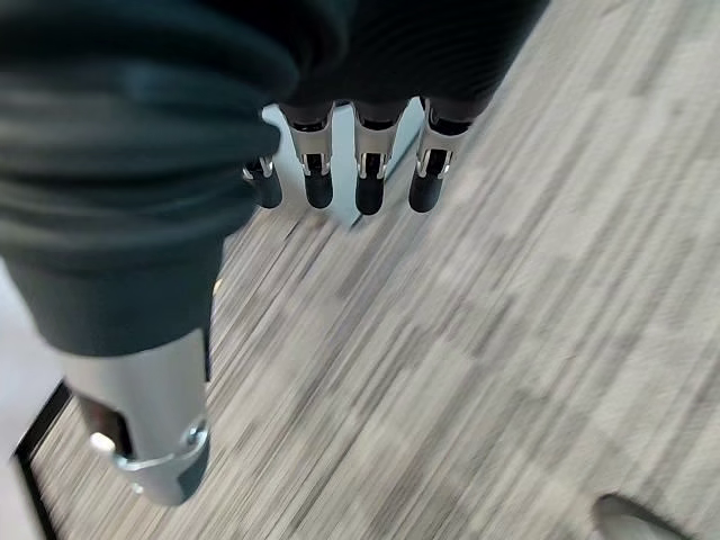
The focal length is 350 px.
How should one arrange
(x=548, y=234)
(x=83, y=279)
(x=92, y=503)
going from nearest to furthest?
(x=83, y=279) → (x=548, y=234) → (x=92, y=503)

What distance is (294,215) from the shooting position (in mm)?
897

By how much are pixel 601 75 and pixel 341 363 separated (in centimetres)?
73.7

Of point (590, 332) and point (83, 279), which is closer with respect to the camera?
point (83, 279)

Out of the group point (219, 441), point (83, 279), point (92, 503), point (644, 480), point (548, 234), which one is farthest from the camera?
point (92, 503)

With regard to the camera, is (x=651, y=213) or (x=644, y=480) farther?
(x=651, y=213)

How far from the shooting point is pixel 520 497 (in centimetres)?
51.0

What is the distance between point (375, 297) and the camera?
2.368ft

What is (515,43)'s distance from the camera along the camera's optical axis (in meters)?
0.082

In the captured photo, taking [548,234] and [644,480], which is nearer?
[644,480]

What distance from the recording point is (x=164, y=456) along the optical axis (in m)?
0.072

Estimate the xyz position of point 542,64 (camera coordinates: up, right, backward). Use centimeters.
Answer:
(45.4, 40.8, -72.7)

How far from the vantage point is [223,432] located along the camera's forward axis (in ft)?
2.642

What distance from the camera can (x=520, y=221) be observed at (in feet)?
2.082

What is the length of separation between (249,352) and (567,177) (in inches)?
28.93

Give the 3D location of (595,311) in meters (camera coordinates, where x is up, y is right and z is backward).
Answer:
(-0.035, 0.376, -0.531)

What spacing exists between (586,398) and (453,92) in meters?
0.560

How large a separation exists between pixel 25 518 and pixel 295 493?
0.794m

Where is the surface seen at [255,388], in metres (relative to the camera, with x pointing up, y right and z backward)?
(-0.226, -0.194, -0.797)

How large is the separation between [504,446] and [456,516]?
132 mm

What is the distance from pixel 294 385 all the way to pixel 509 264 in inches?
18.94

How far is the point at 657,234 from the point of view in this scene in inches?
20.94

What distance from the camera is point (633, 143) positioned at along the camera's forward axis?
60.0cm
